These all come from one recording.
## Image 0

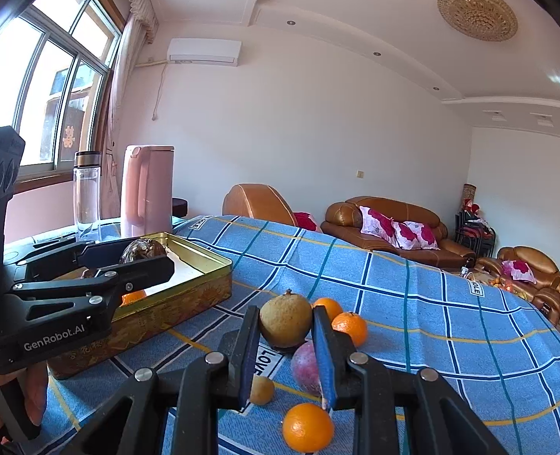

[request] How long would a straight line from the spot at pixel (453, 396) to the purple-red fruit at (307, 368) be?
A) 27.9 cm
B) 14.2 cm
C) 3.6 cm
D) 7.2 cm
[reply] B)
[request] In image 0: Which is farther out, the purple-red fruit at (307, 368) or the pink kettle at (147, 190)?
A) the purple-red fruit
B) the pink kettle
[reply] B)
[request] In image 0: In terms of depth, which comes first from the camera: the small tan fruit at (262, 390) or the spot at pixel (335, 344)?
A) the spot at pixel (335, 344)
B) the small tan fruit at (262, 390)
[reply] A)
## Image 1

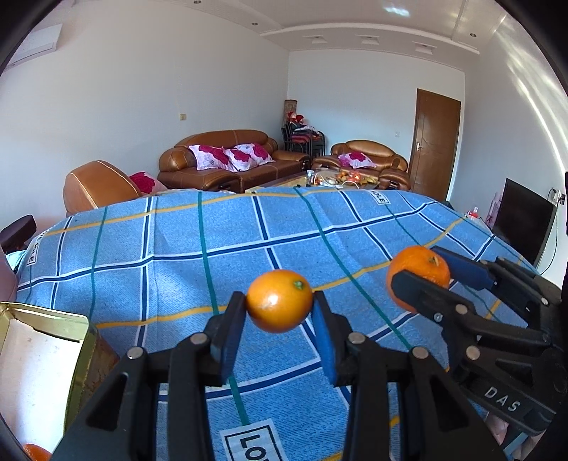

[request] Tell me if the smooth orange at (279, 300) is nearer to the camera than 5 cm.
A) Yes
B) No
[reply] B)
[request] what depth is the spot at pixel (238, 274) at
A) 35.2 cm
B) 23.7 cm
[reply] B)
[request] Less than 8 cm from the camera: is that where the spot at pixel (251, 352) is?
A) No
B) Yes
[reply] A)
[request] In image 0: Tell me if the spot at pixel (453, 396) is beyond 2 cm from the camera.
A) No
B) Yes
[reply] B)
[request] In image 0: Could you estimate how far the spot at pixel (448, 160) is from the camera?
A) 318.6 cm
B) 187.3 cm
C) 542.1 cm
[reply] A)
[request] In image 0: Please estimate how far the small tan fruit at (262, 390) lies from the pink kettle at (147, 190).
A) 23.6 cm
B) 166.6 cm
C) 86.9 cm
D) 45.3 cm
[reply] D)
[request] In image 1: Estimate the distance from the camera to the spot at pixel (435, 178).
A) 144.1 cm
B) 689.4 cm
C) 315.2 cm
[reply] C)
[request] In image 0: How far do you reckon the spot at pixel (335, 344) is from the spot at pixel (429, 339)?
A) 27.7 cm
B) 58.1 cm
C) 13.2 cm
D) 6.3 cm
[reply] A)
